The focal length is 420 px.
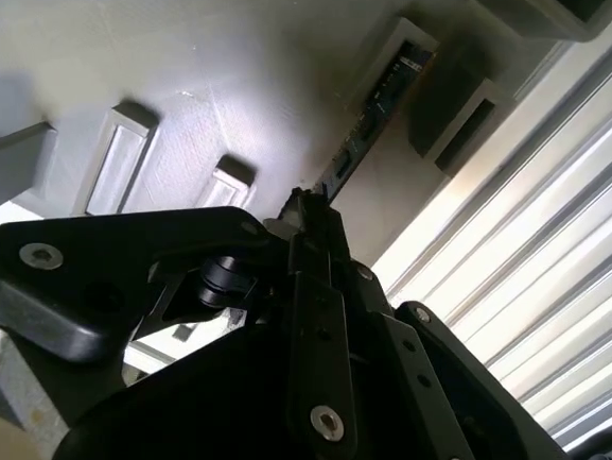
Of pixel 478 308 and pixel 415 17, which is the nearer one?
pixel 415 17

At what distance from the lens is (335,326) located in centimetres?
8.6

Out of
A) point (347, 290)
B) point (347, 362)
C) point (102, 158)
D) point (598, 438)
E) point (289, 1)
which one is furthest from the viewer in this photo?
point (598, 438)

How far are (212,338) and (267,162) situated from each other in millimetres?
117

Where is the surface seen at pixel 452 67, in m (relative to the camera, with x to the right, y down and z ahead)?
(0.057, -0.064, 0.166)

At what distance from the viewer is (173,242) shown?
0.090 meters

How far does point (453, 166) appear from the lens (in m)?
0.164

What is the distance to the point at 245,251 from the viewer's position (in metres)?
0.104

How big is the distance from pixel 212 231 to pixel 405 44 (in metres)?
0.098

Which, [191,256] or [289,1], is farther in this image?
[289,1]

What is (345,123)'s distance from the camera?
17.7cm

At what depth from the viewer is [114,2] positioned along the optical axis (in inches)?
6.18

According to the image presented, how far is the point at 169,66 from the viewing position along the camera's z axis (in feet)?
0.548

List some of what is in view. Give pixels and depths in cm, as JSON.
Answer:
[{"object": "grey tray", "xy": [223, 81], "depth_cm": 16.9}]

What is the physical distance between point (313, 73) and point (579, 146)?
0.399 ft

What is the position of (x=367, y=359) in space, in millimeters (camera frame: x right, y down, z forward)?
(13, 28, 92)

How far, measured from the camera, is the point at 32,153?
0.177 metres

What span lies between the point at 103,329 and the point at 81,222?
2.7cm
